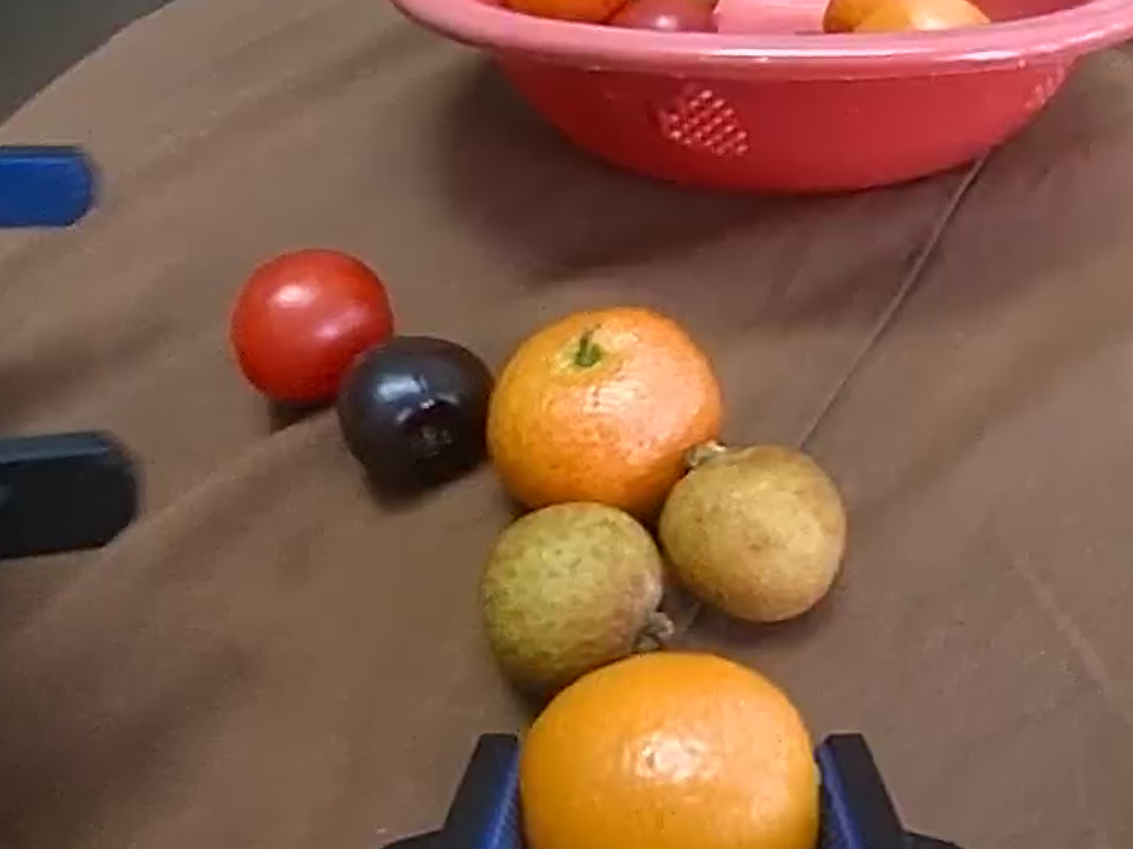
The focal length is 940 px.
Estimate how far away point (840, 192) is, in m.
0.209
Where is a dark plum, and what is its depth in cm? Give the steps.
Position in the image: (416, 410)
Edges: (413, 336), (413, 493)
Size in the image = 493 - 336 = 157 px
Physical size ~ 2.9 cm
Distance from the camera = focal length * physical size / size in the image = 940 * 2.9 / 157 = 17.4 cm
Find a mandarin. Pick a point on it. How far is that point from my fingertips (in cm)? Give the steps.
Where the fingertips would meet: at (678, 781), depth ~ 12.9 cm
Mandarin: at (604, 410), depth ~ 14.4 cm
Forward = object depth - fingertip depth = 14.4 - 12.9 = 1.5 cm
Right of the fingertips ~ -1.1 cm
Down from the fingertips ~ -5.4 cm
Distance = sqrt(forward**2 + right**2 + down**2) = sqrt(1.5**2 + (-1.1)**2 + (-5.4)**2) = 5.7 cm
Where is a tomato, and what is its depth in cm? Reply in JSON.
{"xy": [307, 323], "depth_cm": 16.7}
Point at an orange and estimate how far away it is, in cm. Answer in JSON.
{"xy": [668, 792], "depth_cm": 10.2}
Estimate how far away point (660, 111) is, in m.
0.178
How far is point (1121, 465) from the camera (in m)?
0.159
